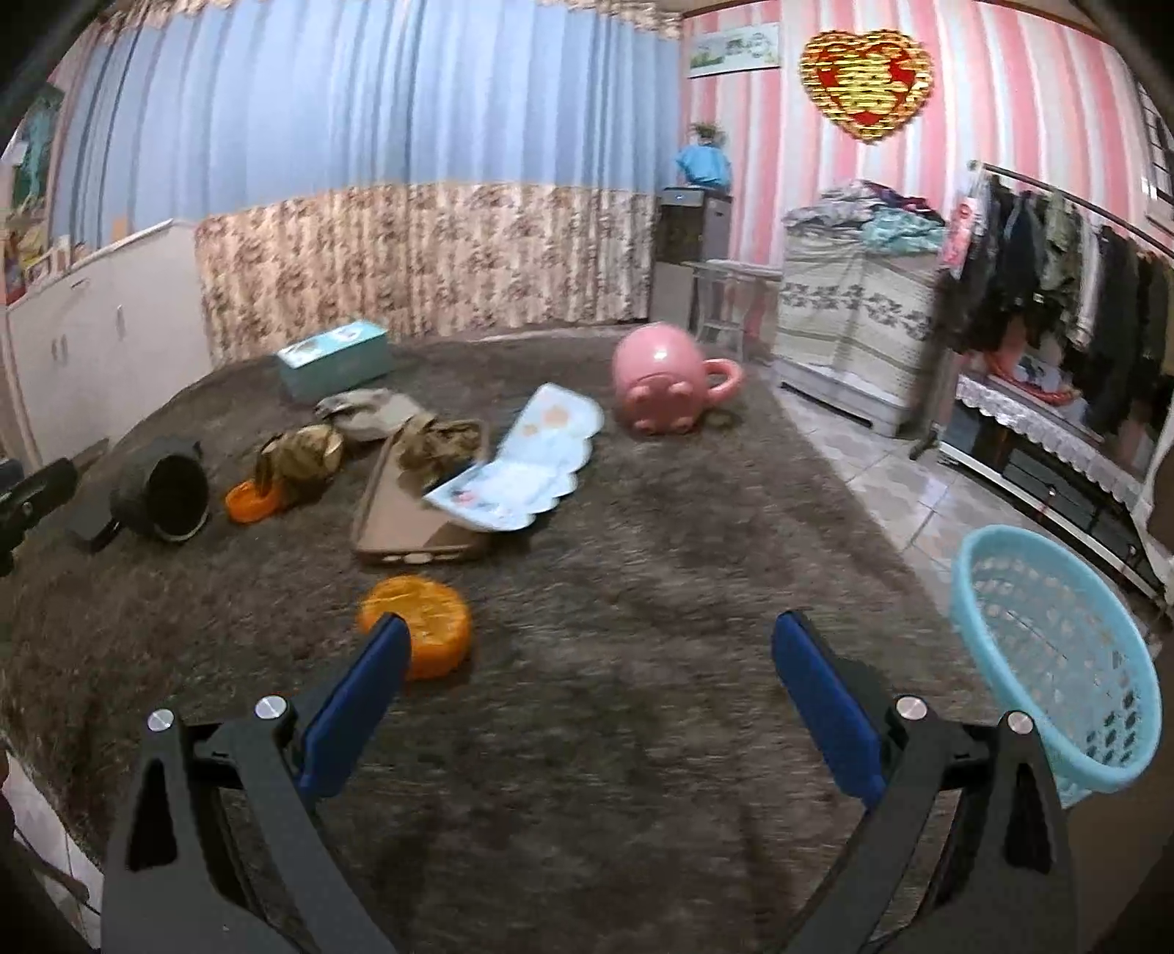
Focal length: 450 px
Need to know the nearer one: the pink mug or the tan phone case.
the tan phone case
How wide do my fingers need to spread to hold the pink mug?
9.0 cm
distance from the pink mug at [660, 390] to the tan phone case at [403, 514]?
20.0 cm
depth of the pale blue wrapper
28.1 cm
